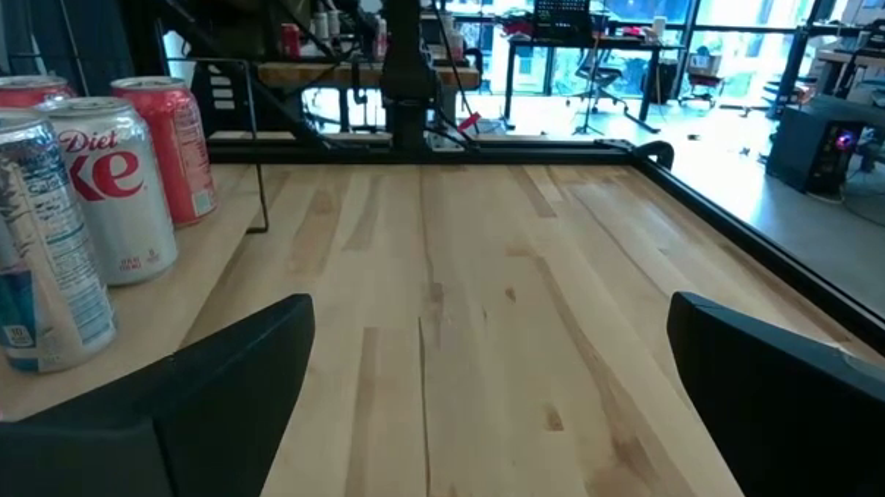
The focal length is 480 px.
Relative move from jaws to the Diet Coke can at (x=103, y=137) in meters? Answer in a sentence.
For the jaws to reach the Diet Coke can at (x=103, y=137), they need to travel 0.225 metres to the left, 0.014 metres up and 0.197 metres forward.
